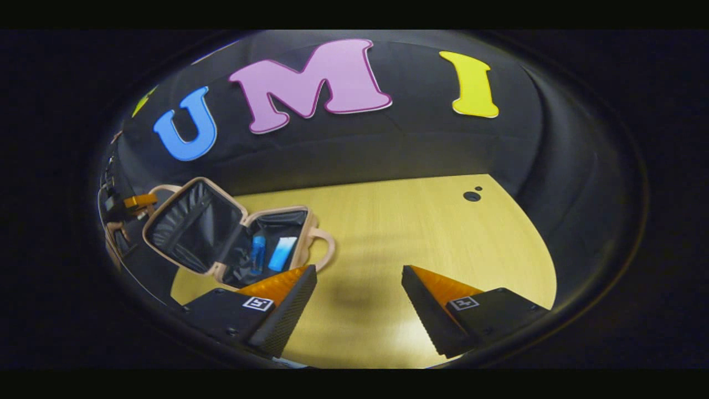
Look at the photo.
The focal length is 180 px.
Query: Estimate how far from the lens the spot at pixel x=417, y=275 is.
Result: approximately 11.9 cm
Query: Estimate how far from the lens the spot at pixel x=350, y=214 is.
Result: approximately 48.5 cm
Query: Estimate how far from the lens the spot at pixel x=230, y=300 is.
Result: approximately 6.3 cm
